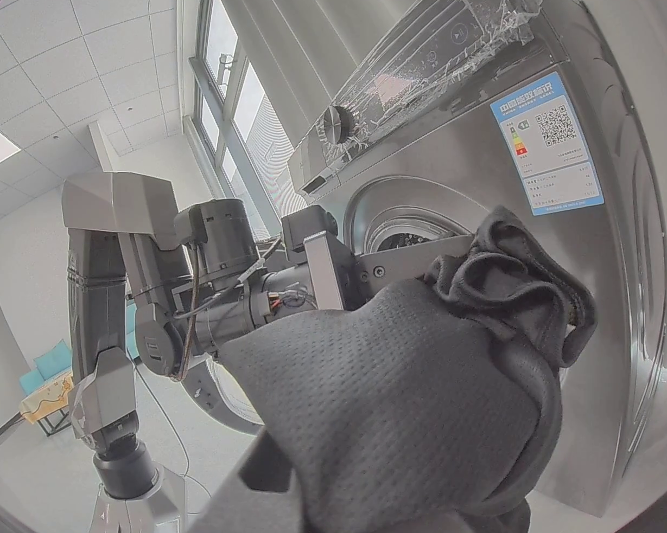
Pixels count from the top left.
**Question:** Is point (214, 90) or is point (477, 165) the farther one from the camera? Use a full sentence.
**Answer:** Between point (214, 90) and point (477, 165), the greater distance from the camera belongs to point (214, 90).

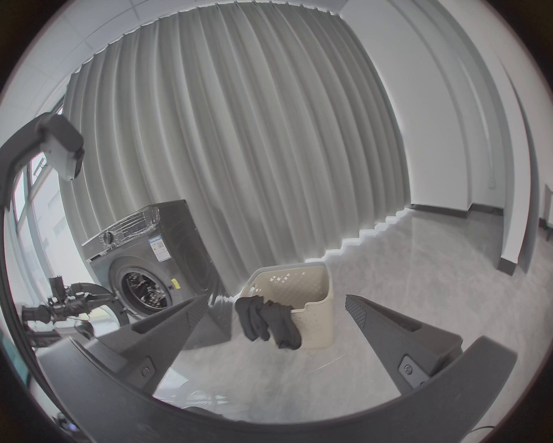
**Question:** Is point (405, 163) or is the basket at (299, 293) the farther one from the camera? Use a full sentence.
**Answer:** Between point (405, 163) and the basket at (299, 293), the greater distance from the camera belongs to point (405, 163).

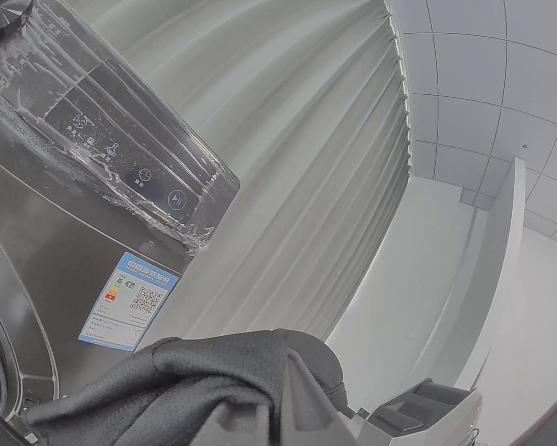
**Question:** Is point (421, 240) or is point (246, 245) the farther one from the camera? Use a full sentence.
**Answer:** Between point (421, 240) and point (246, 245), the greater distance from the camera belongs to point (421, 240).

